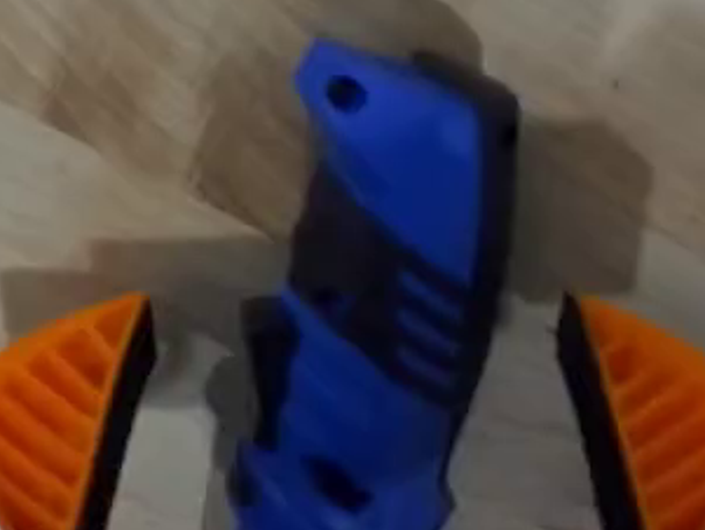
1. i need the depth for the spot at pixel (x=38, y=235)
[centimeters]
19.9 cm
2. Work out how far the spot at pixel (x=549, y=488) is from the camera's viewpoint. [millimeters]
242 mm
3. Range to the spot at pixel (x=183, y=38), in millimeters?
185 mm
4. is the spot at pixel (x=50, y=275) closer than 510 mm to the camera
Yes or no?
yes
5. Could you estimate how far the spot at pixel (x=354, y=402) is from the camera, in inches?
7.0 in
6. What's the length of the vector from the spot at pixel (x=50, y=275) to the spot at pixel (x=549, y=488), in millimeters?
147 mm
